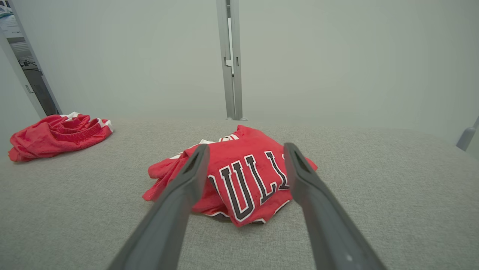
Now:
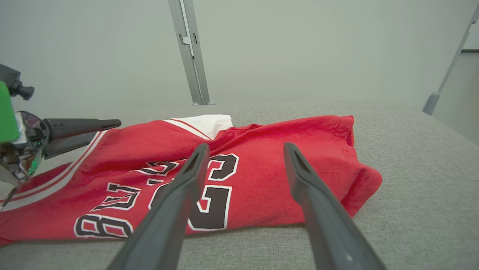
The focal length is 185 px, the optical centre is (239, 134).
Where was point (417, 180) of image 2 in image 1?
[443, 204]
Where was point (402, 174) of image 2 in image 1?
[429, 198]
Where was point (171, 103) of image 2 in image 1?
[207, 116]
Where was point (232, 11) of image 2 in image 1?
[272, 40]
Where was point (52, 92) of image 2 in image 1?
[106, 96]
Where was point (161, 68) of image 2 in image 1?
[203, 85]
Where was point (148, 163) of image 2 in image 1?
hidden
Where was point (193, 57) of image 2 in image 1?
[233, 75]
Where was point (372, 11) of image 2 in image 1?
[406, 46]
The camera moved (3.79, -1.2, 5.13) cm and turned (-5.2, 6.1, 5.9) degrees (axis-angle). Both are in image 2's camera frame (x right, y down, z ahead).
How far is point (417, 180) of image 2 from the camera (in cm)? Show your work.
Match in image 1: (443, 204)
Lens distortion: too large to triangulate
Depth ≈ 21.9 cm
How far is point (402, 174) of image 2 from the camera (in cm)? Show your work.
Match in image 1: (429, 198)
Lens distortion: too large to triangulate
Depth ≈ 22.7 cm
